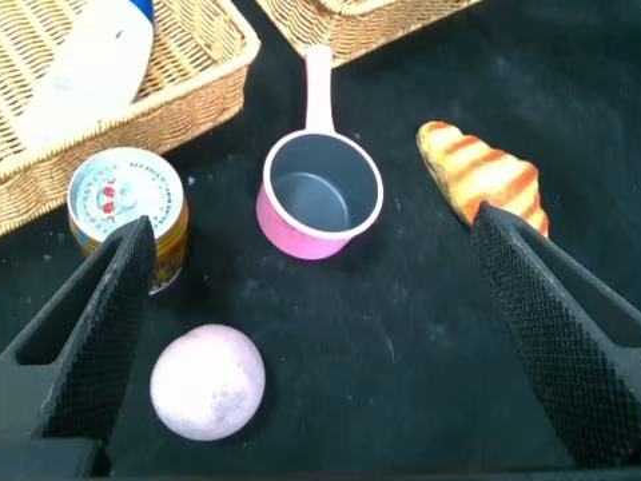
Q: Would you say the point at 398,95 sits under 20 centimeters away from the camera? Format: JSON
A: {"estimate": false}
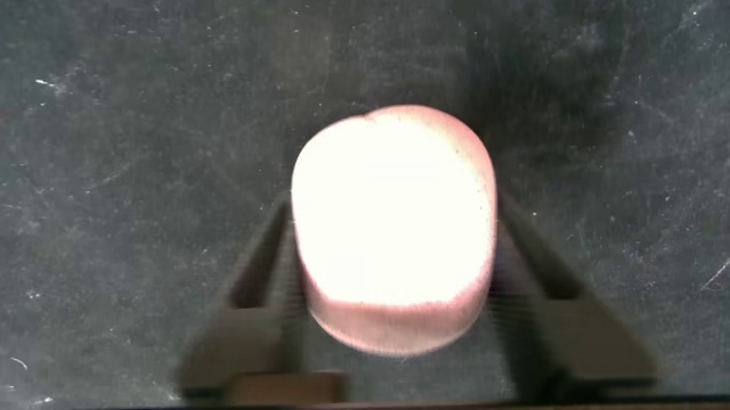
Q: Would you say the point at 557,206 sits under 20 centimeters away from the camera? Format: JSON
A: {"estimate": true}
